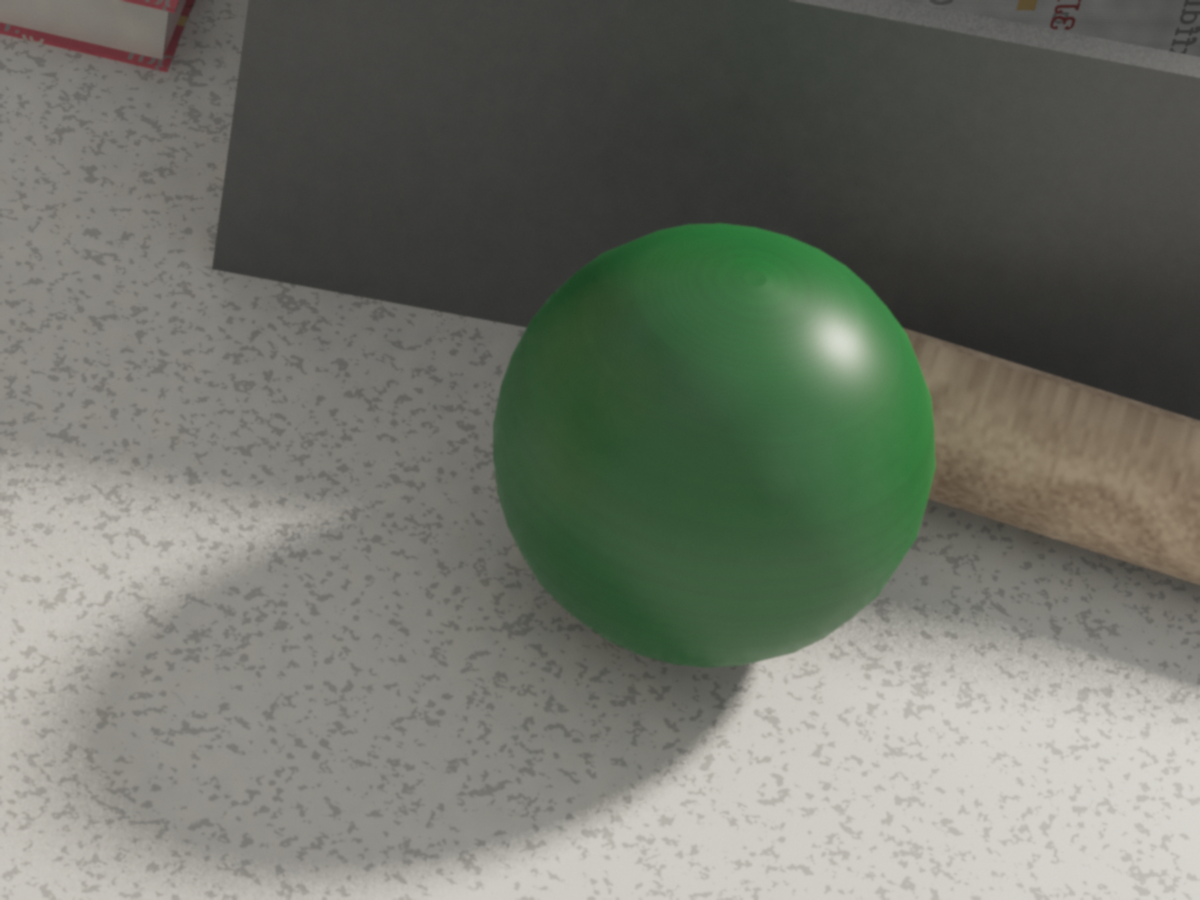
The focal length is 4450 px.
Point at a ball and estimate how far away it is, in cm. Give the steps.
Pixel: (714, 445)
Opposite edges: (631, 241), (795, 651)
Apparent size = sqrt((795 - 631)**2 + (651 - 241)**2) = 442 px
Actual size ~ 6.6 cm
Distance from the camera = focal length * actual size / apparent size = 4450 * 6.6 / 442 = 66.4 cm
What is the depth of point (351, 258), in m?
0.729
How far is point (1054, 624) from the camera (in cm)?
70.3
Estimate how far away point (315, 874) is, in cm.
64.0
